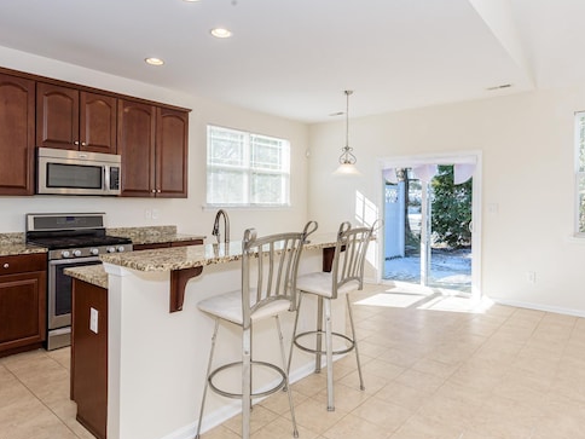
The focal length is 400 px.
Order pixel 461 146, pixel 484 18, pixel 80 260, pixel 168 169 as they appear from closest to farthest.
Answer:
pixel 484 18 → pixel 80 260 → pixel 168 169 → pixel 461 146

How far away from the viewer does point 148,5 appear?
8.94ft

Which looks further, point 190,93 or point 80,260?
point 190,93

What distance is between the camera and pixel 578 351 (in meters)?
3.55

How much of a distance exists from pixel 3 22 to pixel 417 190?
199 inches

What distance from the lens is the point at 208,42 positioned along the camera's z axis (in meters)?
3.37

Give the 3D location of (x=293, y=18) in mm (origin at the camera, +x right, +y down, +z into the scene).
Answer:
(3, -1438, 2897)

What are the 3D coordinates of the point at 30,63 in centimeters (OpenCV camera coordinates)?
(-240, -143, 368)

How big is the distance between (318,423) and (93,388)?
4.13ft

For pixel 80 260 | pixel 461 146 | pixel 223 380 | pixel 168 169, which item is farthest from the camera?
pixel 461 146

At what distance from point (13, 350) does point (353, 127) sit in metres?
5.16

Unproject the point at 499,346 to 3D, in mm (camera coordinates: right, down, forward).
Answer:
(1867, 1144, 3660)

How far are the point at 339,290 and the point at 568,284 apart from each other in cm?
363

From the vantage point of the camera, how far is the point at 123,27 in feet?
10.1

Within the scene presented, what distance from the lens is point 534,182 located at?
4.87 metres

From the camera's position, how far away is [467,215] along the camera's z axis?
551 centimetres

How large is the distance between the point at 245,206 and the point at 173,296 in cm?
385

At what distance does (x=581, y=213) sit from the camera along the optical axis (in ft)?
15.3

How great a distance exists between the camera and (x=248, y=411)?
1974 millimetres

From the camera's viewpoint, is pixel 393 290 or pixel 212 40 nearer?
pixel 212 40

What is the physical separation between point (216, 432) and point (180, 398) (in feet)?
1.00

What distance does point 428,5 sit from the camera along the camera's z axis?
269 cm

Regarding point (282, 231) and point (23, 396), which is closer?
point (23, 396)
